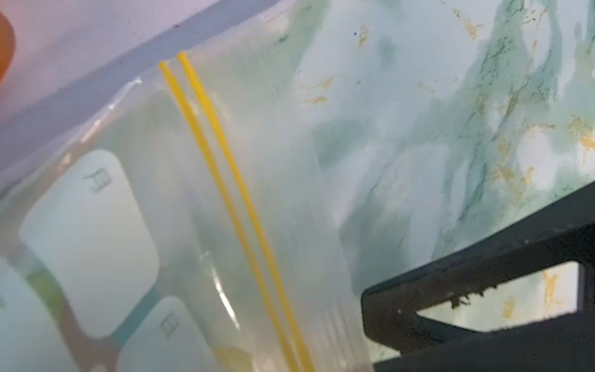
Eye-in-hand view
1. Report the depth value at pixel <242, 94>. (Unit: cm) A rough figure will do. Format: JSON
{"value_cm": 14}
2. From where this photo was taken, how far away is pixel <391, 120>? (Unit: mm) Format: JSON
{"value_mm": 179}
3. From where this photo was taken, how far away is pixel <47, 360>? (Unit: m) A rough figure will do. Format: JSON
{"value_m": 0.08}
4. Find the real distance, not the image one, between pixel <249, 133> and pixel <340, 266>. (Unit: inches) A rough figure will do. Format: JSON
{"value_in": 2}
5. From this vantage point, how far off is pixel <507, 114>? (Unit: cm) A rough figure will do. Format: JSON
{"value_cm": 22}
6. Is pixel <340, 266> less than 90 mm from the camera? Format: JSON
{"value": false}
